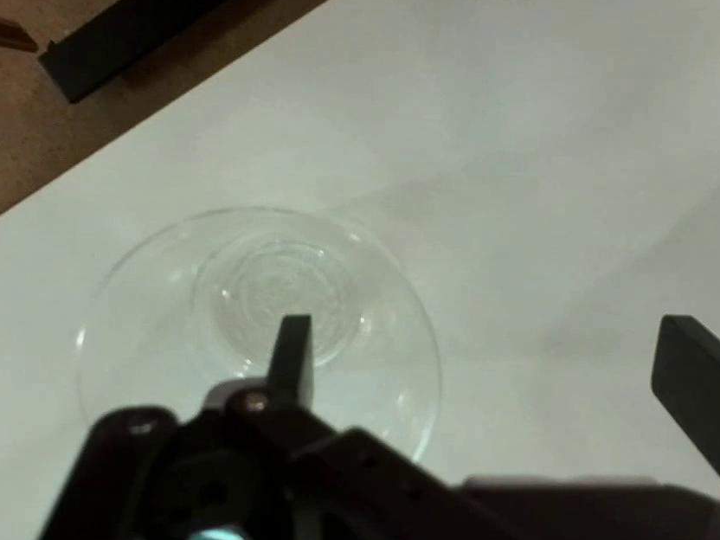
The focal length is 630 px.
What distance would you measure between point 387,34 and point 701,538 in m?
0.19

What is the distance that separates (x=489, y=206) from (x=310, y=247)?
0.07 metres

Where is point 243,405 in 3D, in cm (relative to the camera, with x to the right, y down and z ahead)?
(-2.1, 2.4, 11.3)

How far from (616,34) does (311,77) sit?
10.8cm

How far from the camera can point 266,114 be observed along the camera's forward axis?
0.23 m

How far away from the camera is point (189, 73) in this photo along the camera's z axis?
0.86 meters

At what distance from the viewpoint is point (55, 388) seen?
9.85 inches

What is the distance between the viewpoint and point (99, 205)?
0.761 ft

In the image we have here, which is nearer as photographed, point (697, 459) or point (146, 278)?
point (146, 278)

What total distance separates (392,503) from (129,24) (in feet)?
2.84

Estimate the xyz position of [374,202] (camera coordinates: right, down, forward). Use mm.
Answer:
(5, -25, 235)

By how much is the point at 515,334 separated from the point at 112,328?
0.514 ft

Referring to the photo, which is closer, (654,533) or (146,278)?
(654,533)

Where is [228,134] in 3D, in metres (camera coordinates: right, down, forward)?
(-0.047, -0.048, 0.227)

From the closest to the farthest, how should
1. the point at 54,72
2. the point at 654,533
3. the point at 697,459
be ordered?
the point at 654,533
the point at 697,459
the point at 54,72

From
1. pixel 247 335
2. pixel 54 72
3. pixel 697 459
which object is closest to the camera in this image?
pixel 247 335

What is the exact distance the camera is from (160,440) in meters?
0.10

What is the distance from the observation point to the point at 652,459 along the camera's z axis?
269 mm

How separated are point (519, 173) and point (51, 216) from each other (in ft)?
0.57

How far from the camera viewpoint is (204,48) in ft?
2.80

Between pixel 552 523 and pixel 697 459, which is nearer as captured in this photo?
pixel 552 523

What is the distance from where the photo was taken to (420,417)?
0.26 metres

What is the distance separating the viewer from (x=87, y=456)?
0.328ft
